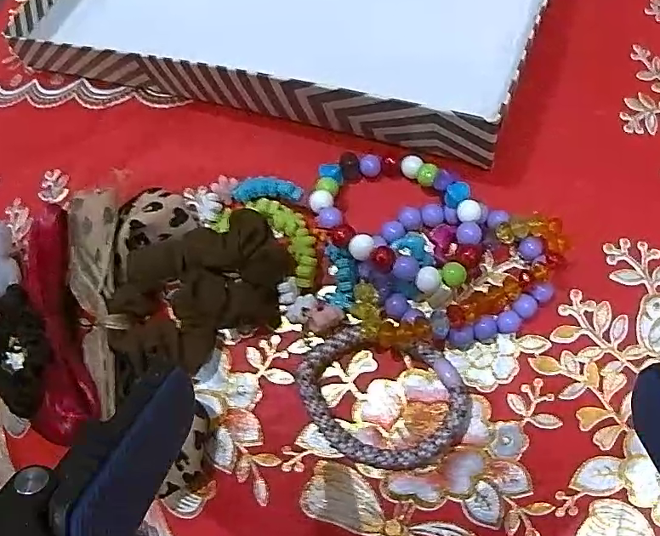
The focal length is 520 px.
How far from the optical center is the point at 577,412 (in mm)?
174

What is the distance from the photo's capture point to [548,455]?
0.17m

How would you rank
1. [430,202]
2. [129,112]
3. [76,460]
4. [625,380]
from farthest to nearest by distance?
[129,112], [430,202], [625,380], [76,460]

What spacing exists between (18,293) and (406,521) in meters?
0.19

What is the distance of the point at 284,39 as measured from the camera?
0.855 feet

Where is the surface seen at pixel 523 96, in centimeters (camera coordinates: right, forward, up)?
(8.9, 22.3, 8.0)

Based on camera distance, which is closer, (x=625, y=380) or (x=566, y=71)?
(x=625, y=380)

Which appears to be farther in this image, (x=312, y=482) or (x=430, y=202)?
(x=430, y=202)

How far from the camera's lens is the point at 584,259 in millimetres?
192

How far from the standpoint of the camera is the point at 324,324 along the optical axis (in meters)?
0.20

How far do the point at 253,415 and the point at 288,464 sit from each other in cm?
2.4

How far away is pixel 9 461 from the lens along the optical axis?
0.22 meters

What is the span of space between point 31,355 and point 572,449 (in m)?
0.22

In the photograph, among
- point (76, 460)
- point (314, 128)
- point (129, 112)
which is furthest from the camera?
point (129, 112)

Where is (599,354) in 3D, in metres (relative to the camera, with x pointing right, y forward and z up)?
(0.101, 0.179, -0.035)

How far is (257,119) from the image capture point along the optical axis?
0.817 feet

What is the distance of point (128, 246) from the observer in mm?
215

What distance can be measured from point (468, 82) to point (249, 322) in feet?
0.48

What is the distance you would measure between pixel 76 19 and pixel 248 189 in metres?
0.23

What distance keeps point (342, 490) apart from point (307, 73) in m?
0.19

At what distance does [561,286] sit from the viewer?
0.627ft

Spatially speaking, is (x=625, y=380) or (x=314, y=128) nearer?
(x=625, y=380)

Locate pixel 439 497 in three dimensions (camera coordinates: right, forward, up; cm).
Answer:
(3.7, 17.5, -8.4)
